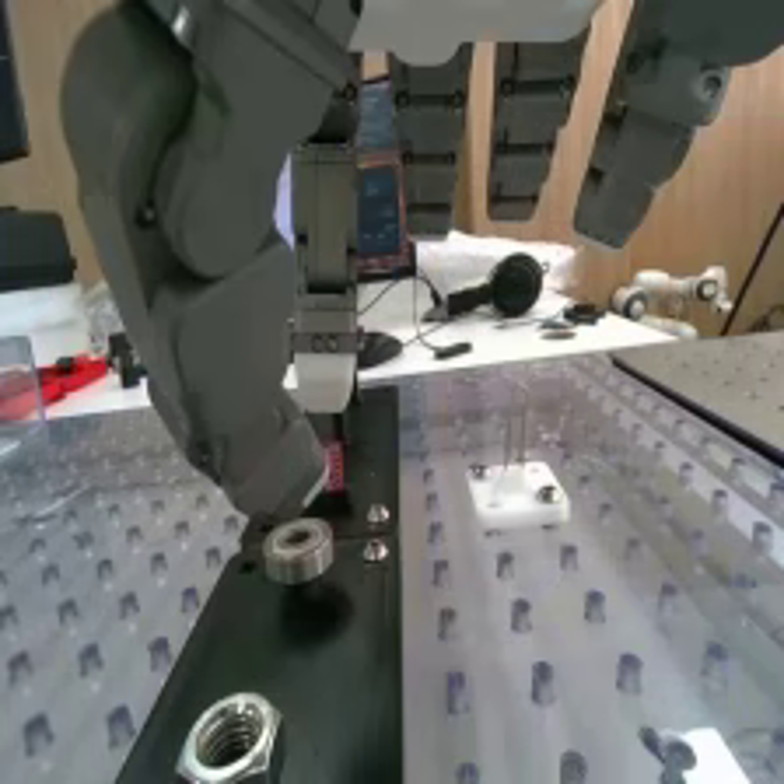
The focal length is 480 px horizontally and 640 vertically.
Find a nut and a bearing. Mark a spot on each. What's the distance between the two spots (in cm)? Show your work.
Nut: pixel (229, 740), depth: about 10.2 cm
Bearing: pixel (299, 551), depth: about 15.5 cm
Gap in the image plane: about 1.8 cm
Depth gap = 15.5 - 10.2 = 5.3 cm
Distance = sqrt(gap in the image plane^2 + depth gap^2) = sqrt(1.8^2 + 5.3^2) = 5.6 cm
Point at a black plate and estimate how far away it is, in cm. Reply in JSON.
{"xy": [355, 684], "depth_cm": 12.9}
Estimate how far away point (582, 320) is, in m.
0.879
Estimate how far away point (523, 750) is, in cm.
11.7
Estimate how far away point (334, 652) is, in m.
0.139
